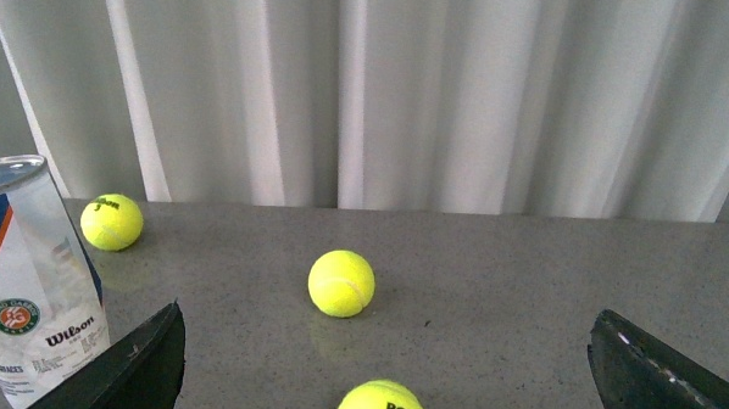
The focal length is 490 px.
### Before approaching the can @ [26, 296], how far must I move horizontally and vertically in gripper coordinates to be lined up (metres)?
left 0.20, down 0.12

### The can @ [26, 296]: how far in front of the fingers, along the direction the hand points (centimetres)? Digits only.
15

